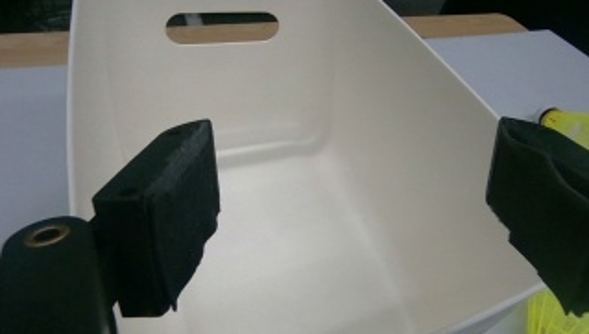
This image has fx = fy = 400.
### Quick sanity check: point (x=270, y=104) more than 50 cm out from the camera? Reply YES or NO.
NO.

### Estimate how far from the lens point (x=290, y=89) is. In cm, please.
34.9

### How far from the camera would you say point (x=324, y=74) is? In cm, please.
33.7

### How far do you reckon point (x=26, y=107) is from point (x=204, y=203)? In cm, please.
34.1

